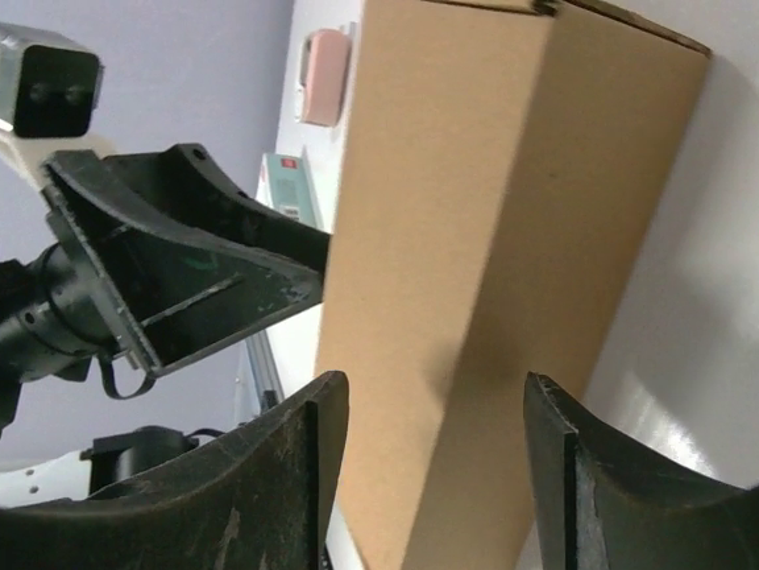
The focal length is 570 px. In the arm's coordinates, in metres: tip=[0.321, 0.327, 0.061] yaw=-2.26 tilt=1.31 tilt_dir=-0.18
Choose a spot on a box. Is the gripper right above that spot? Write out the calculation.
Box: at (526, 98)
Where the gripper would land: (443, 385)
Offset right in the picture ~ 0.043 m
Offset up in the picture ~ 0.060 m
Picture right, in the arm's axes = (cos(yaw), sin(yaw)) = (cos(-2.26), sin(-2.26)) = (-0.636, -0.772)
Picture up, in the arm's axes = (-sin(yaw), cos(yaw)) = (0.772, -0.636)
Move = offset right * picture right + offset up * picture up = 0.043 * (-0.636, -0.772) + 0.060 * (0.772, -0.636) = (0.019, -0.071) m
Target = tip + move = (0.321, 0.327) + (0.019, -0.071) = (0.340, 0.256) m
Distance to move = sqrt(0.019**2 + (-0.071)**2) = 0.073 m
Lined up (within 0.02 m)? 0.073 >= 0.02, so no
